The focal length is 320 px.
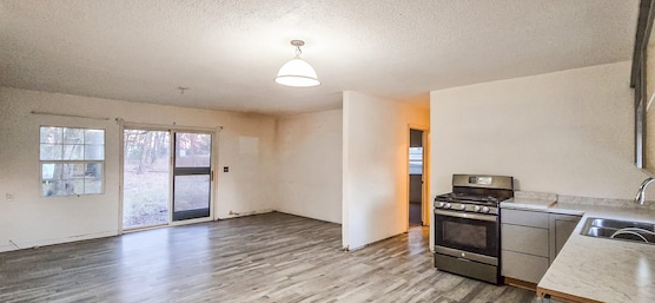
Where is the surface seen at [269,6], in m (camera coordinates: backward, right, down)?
(-2.18, -0.38, -0.96)

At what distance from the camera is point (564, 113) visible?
139 inches

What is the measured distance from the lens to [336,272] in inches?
150

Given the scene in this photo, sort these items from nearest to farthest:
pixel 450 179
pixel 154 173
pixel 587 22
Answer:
pixel 587 22 < pixel 450 179 < pixel 154 173

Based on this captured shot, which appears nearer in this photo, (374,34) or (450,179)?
(374,34)

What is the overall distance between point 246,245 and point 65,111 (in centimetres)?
359

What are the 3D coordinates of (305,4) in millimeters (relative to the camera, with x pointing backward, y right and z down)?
(-2138, -139, -959)

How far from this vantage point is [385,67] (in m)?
3.56

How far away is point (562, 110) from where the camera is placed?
3536mm

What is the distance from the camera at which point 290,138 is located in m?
7.74

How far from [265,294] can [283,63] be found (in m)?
2.38

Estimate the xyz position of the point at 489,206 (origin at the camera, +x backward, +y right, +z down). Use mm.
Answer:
(-3472, 1769, 605)

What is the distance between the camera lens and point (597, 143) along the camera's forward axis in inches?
131

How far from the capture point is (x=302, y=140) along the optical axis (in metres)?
7.45

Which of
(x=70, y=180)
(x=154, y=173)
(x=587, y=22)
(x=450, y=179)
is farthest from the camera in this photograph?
(x=154, y=173)

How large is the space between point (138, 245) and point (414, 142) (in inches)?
248

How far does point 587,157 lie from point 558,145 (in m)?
0.28

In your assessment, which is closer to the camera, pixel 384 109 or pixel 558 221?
pixel 558 221

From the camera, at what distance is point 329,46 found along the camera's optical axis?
292cm

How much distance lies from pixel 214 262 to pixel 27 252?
2.81 m

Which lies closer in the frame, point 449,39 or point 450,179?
point 449,39

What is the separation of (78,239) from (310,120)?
464cm

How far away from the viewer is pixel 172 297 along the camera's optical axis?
3.16m
